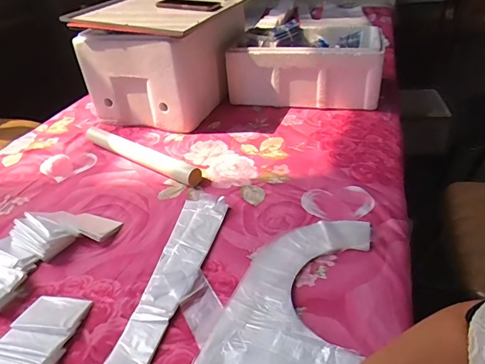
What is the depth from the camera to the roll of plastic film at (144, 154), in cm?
88.4
